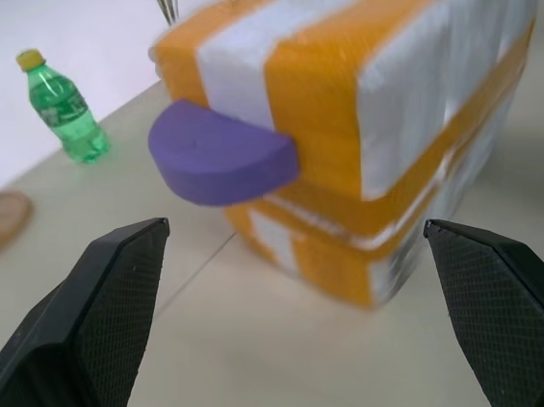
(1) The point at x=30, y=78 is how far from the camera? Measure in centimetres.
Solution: 51.0 cm
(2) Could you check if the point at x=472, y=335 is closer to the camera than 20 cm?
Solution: Yep
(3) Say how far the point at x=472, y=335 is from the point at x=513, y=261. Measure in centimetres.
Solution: 2.0 cm
